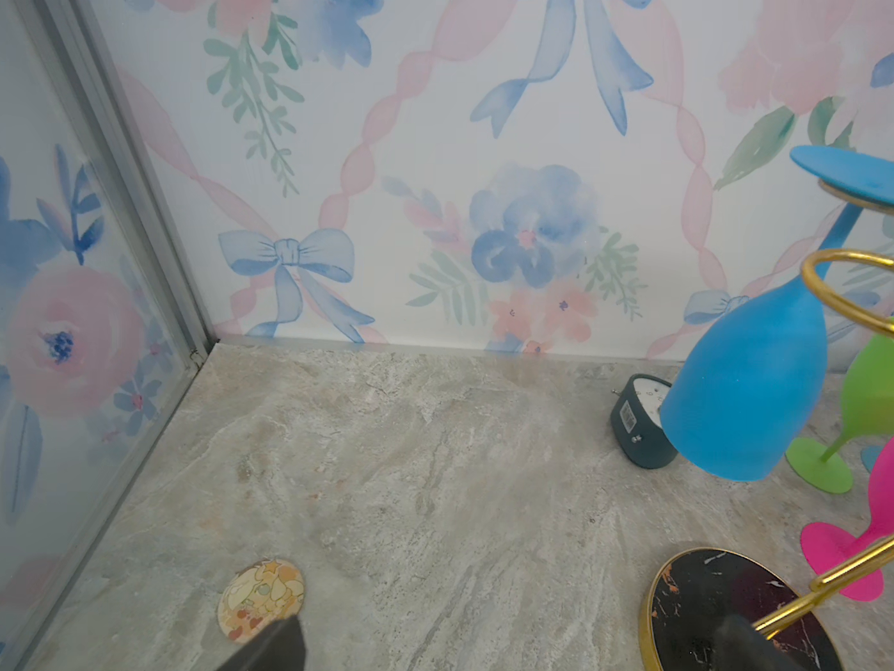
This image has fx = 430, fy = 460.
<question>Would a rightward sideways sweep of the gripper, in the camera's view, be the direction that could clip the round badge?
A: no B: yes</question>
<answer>A</answer>
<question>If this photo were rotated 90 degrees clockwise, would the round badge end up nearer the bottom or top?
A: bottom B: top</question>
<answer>B</answer>
